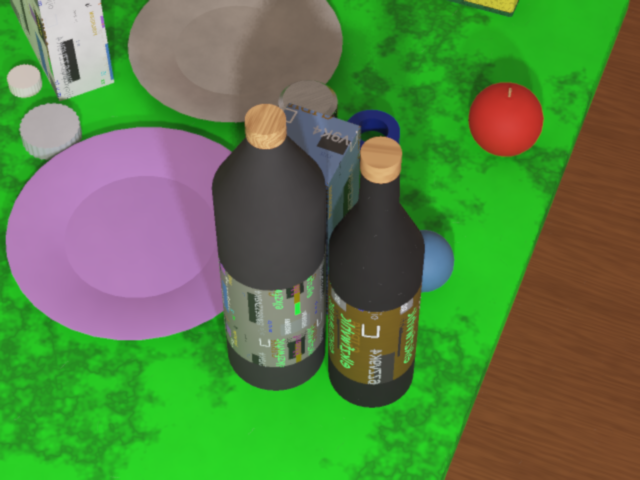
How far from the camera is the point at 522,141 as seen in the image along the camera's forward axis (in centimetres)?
142.6

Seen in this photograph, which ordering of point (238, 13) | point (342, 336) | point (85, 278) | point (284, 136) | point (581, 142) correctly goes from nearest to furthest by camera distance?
point (284, 136), point (342, 336), point (85, 278), point (238, 13), point (581, 142)

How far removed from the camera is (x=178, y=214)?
1.420m

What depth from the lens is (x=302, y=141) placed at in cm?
122.9

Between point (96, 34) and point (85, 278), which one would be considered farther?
point (96, 34)

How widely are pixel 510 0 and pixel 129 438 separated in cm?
62.3

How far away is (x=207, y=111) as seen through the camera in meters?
1.485

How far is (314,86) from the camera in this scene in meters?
1.342

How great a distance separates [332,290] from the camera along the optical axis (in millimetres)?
1193

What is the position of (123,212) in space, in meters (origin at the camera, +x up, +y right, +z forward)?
(0.026, -0.188, 1.421)

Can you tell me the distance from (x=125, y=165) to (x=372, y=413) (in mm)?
360

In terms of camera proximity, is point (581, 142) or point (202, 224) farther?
point (581, 142)

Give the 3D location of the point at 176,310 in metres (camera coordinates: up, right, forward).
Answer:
(-0.064, -0.130, 1.345)

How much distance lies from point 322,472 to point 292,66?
46.5 centimetres

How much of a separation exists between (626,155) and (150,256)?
1.337 m

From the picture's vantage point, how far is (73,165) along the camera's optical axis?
144.5cm

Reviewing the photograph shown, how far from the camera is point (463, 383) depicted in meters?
1.312
